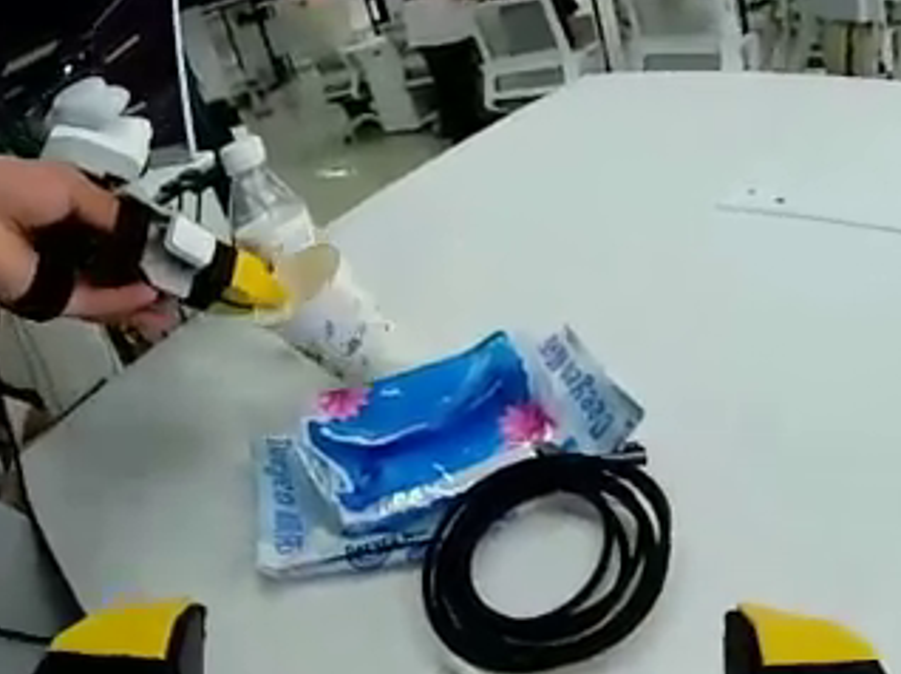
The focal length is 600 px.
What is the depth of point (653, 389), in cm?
33.7
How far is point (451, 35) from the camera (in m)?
3.035
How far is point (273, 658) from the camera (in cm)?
24.7
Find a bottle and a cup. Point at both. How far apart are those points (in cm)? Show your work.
Bottle: at (270, 219), depth ≈ 41.2 cm
Cup: at (335, 324), depth ≈ 38.2 cm
Gap across the image ≈ 9.3 cm
Depth gap = 41.2 − 38.2 = 3.0 cm
Total distance = √(gap across the image² + depth gap²) = √(9.3² + 3.0²) = 9.8 cm
